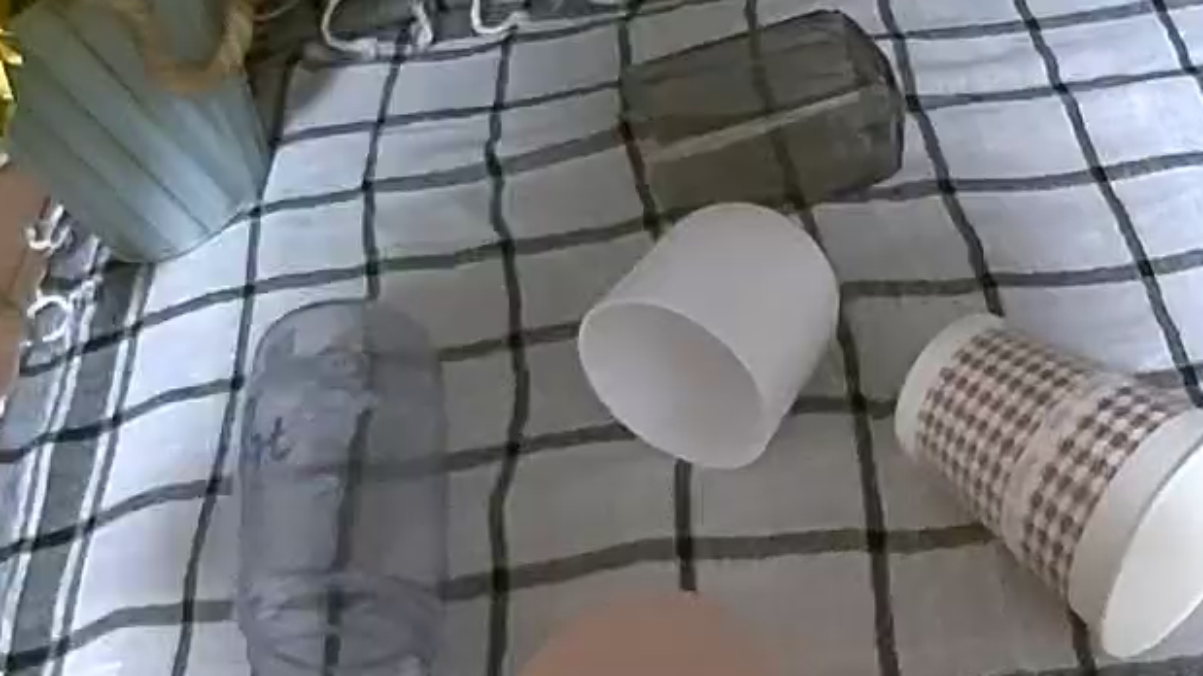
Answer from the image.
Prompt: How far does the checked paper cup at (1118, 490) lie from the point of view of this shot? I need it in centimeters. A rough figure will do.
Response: 29 cm from the camera.

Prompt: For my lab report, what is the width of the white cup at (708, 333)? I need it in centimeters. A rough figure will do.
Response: Something like 6 cm.

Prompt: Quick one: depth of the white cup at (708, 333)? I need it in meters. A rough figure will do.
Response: About 0.34 m.

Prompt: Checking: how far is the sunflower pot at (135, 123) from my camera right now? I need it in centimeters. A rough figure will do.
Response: Estimated at 44 cm.

